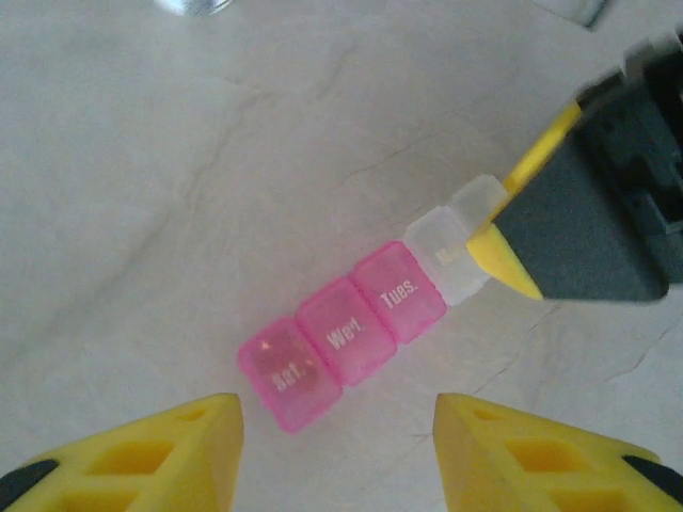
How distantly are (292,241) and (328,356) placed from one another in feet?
0.195

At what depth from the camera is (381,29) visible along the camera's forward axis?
0.229 m

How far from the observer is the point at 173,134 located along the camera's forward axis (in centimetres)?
19.5

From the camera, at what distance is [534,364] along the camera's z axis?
20.6cm

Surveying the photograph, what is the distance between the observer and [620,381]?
0.214 m

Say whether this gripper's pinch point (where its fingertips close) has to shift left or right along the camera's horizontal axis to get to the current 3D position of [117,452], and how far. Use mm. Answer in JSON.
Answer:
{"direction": "left", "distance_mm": 37}

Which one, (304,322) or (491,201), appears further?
(491,201)

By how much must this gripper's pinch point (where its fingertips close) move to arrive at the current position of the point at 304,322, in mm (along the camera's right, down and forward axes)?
(-13, -10, 70)

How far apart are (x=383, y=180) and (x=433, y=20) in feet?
0.344

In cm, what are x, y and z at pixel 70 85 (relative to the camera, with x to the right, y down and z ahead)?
(-12.1, -7.9, 19.0)

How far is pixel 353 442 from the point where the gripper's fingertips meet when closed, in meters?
0.101

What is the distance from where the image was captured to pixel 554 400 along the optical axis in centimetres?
20.4

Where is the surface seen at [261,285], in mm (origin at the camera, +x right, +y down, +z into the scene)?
(-33, 13, 189)

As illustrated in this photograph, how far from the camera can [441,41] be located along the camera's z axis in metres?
0.235

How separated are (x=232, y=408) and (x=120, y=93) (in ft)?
0.567

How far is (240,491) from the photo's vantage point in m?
0.170

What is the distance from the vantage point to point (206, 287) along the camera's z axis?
184 mm

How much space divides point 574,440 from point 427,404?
0.426 feet

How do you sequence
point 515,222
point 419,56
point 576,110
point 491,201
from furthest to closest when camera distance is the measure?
1. point 419,56
2. point 491,201
3. point 576,110
4. point 515,222

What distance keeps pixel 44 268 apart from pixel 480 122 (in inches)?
8.79

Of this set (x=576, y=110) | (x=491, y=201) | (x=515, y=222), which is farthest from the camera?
(x=491, y=201)

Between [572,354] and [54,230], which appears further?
[572,354]

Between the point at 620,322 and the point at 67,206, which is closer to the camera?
the point at 67,206

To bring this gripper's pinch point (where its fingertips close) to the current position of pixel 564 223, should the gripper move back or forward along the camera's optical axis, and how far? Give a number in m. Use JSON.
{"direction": "forward", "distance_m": 0.042}

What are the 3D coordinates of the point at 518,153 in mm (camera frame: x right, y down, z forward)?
(101, -58, 230)

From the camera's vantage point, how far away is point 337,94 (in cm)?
21.5

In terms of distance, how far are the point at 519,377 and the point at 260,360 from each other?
12.8 cm
